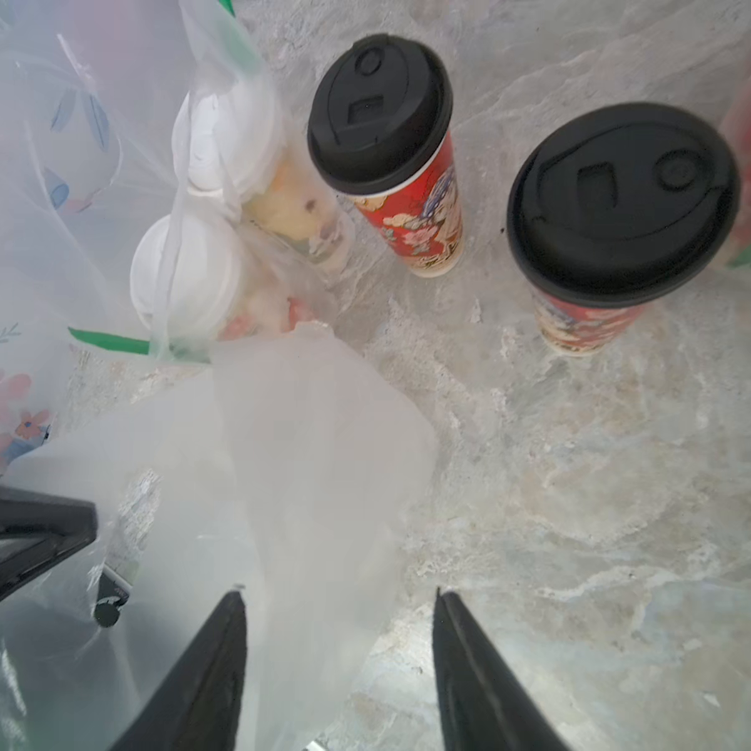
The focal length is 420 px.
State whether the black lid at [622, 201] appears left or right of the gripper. I'd say right.
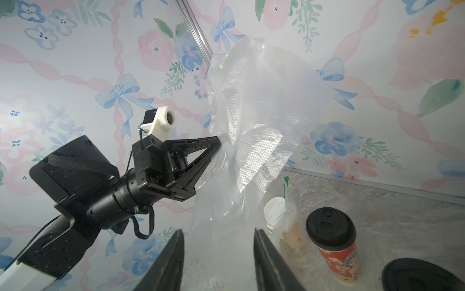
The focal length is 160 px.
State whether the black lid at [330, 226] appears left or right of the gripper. I'd say right.
